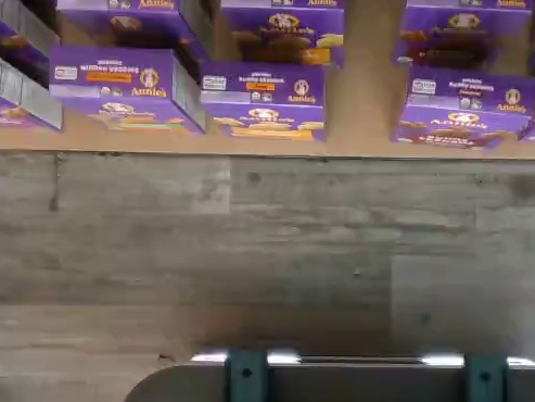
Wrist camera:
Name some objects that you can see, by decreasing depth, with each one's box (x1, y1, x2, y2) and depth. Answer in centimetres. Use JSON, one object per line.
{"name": "purple snack box", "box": [50, 47, 205, 133], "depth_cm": 72.3}
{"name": "purple snack box", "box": [201, 63, 326, 140], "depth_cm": 72.1}
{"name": "purple snack box", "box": [395, 66, 535, 149], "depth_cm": 71.7}

